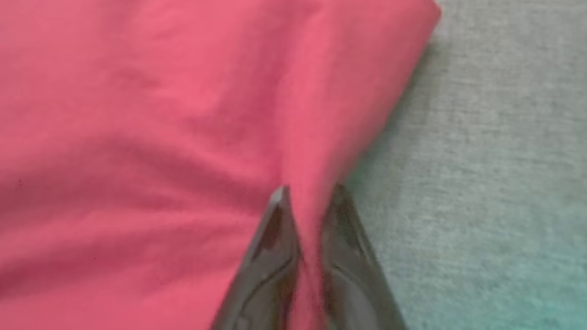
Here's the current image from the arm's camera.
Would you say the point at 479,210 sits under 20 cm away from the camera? Yes
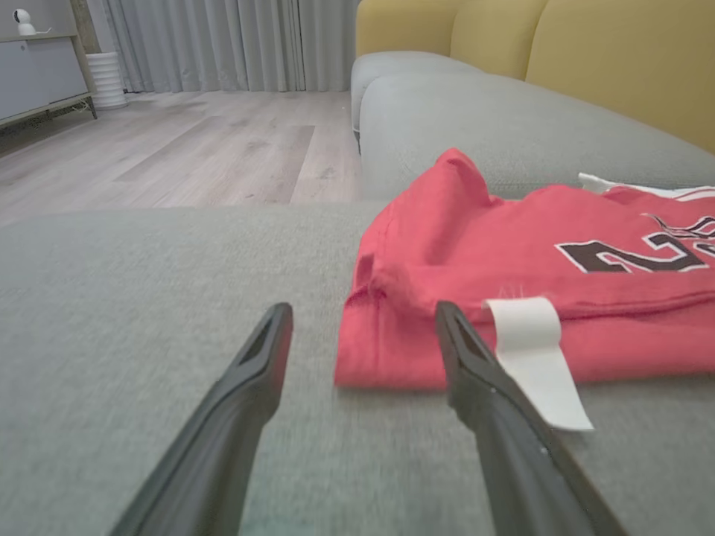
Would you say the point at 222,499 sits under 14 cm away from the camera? Yes
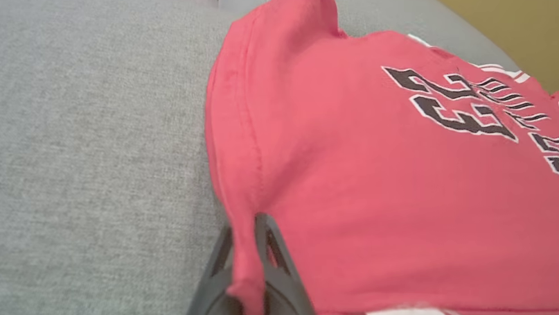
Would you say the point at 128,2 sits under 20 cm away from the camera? No
